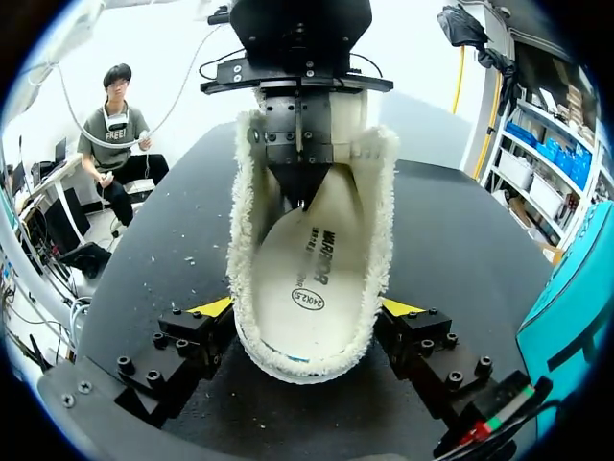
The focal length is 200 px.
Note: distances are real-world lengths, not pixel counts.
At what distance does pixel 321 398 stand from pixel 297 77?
0.611 feet

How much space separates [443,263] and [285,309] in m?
0.159

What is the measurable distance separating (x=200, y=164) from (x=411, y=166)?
40.1cm

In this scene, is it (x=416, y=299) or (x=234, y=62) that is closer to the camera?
(x=234, y=62)

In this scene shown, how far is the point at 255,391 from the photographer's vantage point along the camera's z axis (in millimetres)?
80

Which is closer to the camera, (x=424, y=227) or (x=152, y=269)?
(x=152, y=269)

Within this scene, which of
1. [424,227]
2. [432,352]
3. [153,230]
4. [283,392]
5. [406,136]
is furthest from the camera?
[406,136]

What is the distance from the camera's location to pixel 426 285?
0.466 feet

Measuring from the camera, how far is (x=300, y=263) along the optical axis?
11.3 cm

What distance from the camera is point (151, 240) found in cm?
15.7

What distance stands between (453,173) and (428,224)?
0.996ft

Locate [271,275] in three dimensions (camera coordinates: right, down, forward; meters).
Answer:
(-0.019, 0.024, 0.103)

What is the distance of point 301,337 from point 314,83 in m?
0.140

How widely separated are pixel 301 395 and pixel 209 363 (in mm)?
53

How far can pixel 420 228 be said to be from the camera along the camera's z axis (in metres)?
0.202

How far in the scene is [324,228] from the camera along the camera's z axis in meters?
0.132

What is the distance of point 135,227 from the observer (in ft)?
0.556

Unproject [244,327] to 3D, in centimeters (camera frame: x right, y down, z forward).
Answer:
(-2.6, 4.0, 7.3)

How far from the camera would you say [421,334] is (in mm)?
62

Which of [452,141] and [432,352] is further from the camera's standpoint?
[452,141]

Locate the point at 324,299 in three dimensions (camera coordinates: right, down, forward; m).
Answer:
(0.009, 0.036, 0.099)

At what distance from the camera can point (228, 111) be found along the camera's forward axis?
1.217 meters

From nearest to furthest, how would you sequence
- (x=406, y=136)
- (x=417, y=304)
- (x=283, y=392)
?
(x=283, y=392) → (x=417, y=304) → (x=406, y=136)
